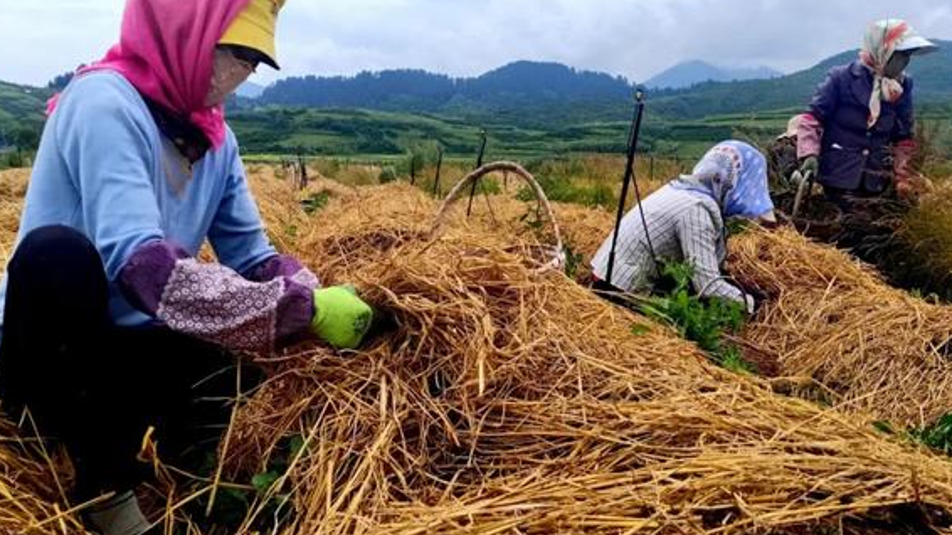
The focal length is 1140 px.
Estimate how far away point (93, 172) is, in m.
1.86
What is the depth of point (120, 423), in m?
1.93
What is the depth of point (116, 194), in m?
1.85
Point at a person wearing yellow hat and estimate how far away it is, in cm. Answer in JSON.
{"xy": [143, 241], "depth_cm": 184.4}
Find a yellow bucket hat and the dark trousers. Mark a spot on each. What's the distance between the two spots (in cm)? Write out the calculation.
Yellow bucket hat: pixel (259, 21), depth ≈ 198.4 cm
Dark trousers: pixel (103, 367), depth ≈ 192.5 cm
Difference in the image plane ≈ 65.0 cm
Depth difference = 198.4 - 192.5 = 5.9 cm
Distance = √(difference in the image plane² + depth difference²) = √(65.0² + 5.9²) = 65.3 cm
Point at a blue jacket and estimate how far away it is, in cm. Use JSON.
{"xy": [130, 192], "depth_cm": 186.2}
